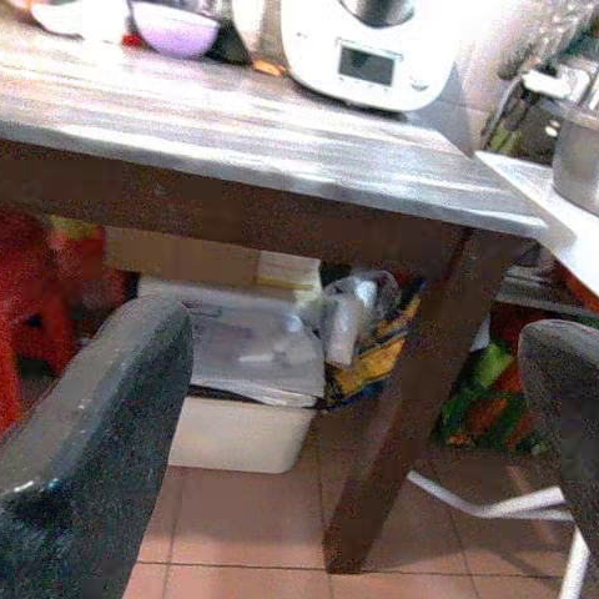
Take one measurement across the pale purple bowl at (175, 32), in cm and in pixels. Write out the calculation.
Real size ≈ 12.4 cm
Edges: (135, 22), (214, 42)
Size in pixels = √((214 - 135)² + (42 - 22)²) = 81 px
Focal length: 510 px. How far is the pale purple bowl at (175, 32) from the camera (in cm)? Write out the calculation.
Depth = focal length × real size / size in pixels = 510 × 12.4 / 81 = 78.1 cm
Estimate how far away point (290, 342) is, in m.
0.95
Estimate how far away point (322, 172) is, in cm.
47.4
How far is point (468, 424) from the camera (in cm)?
116.0
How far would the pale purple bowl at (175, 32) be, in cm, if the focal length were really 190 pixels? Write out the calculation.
Depth = focal length × real size / size in pixels = 190 × 12.4 / 81 = 29.1 cm
